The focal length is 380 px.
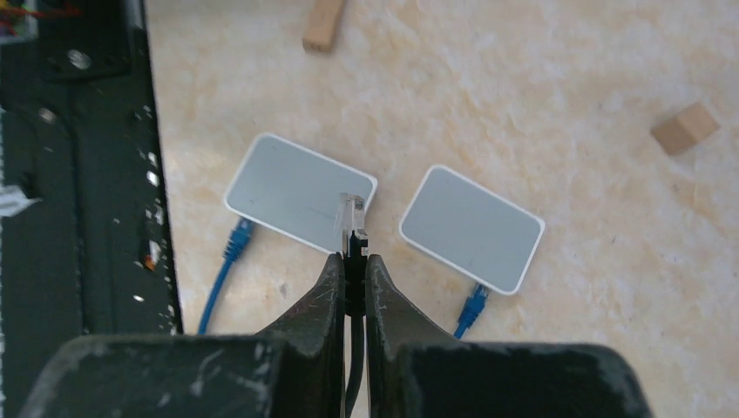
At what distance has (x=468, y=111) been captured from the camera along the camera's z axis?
1.123 ft

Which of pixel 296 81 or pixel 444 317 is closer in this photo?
pixel 444 317

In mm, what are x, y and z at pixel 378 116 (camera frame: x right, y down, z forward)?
(8, -85, 334)

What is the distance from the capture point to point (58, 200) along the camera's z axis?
28.8cm

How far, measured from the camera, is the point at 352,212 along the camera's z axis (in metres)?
0.141

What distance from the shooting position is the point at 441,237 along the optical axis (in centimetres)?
28.9

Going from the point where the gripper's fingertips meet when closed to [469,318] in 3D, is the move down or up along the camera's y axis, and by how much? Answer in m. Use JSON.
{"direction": "down", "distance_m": 0.061}

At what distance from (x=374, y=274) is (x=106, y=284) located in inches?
10.15

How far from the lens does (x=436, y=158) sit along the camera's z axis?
329 millimetres

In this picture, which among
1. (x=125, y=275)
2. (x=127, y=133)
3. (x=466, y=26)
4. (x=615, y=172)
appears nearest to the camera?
(x=125, y=275)

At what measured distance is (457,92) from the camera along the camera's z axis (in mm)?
346

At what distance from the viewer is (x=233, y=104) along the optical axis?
1.071 feet

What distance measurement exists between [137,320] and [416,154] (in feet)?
0.833

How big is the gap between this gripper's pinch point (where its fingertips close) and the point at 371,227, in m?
0.161

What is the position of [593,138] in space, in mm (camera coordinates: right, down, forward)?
(207, -67, 346)

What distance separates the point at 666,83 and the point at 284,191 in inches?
15.06

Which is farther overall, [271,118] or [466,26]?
[466,26]

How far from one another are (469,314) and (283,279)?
146 mm

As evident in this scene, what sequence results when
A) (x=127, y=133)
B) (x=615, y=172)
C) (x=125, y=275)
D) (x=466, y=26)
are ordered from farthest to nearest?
(x=466, y=26) → (x=615, y=172) → (x=127, y=133) → (x=125, y=275)

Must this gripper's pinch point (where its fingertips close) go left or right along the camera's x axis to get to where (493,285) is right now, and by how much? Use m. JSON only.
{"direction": "right", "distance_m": 0.097}

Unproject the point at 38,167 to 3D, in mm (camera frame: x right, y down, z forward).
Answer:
(-260, -35, 292)

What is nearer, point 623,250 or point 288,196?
point 288,196

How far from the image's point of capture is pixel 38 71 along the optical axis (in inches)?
12.23

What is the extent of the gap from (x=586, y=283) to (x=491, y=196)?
0.111 meters

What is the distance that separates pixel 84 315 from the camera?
272 millimetres

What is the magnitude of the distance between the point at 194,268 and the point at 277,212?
0.080 m

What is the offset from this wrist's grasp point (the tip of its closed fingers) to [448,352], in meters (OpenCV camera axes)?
(0.011, -0.008, -0.115)
